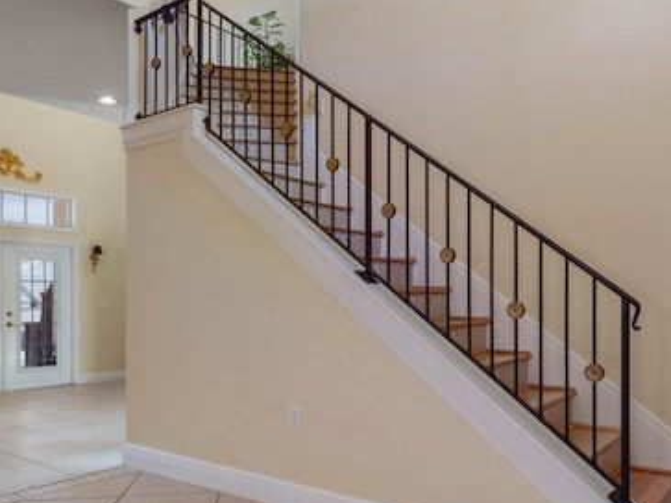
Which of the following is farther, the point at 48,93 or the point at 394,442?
the point at 48,93

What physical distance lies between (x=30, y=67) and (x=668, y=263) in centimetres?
517

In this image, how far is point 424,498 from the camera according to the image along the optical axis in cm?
240

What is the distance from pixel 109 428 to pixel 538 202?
4.07 meters

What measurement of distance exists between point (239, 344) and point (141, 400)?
0.96 m

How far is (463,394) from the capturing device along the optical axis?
2292 millimetres

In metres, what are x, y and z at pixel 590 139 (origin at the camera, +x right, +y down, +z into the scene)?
(1.42, -0.61, 3.12)

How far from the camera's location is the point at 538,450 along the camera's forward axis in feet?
6.90

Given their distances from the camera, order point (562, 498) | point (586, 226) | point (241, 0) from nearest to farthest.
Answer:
point (562, 498) < point (586, 226) < point (241, 0)

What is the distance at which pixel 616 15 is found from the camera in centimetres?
309

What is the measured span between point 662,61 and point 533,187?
90 centimetres

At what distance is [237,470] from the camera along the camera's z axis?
3.12 metres

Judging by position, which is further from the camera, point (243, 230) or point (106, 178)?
point (106, 178)

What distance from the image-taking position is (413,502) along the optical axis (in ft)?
7.97

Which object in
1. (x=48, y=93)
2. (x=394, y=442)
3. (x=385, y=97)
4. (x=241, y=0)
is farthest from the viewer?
(x=241, y=0)

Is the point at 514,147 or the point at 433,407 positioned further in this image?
the point at 514,147

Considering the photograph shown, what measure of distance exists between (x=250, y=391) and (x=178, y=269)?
884mm

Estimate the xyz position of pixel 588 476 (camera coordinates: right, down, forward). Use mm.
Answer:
(984, 872, 2099)

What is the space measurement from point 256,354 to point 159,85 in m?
2.49

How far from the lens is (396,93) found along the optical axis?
3.97 metres

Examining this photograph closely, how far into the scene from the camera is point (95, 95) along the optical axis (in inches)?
231

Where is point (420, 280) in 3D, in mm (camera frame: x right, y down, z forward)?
(555, 190, 3651)

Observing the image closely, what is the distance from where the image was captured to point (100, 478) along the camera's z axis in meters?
3.50
